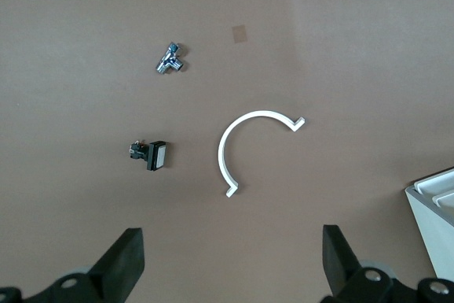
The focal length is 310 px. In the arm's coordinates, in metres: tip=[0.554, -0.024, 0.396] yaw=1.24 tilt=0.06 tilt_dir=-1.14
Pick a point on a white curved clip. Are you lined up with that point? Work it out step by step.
White curved clip: at (261, 113)
Where the gripper would land: (257, 123)
Offset right in the picture ~ 0.006 m
Offset up in the picture ~ 0.018 m
Picture right, in the arm's axes = (cos(yaw), sin(yaw)) = (cos(1.24), sin(1.24)) = (0.325, 0.946)
Picture up, in the arm's axes = (-sin(yaw), cos(yaw)) = (-0.946, 0.325)
Move = offset right * picture right + offset up * picture up = 0.006 * (0.325, 0.946) + 0.018 * (-0.946, 0.325) = (-0.015, 0.012) m
New position = tip + move = (0.554, -0.024) + (-0.015, 0.012) = (0.539, -0.012) m
Length of the move = sqrt((-0.015)**2 + 0.012**2) = 0.019 m
Lined up (within 0.02 m)? 0.019 < 0.02, so yes
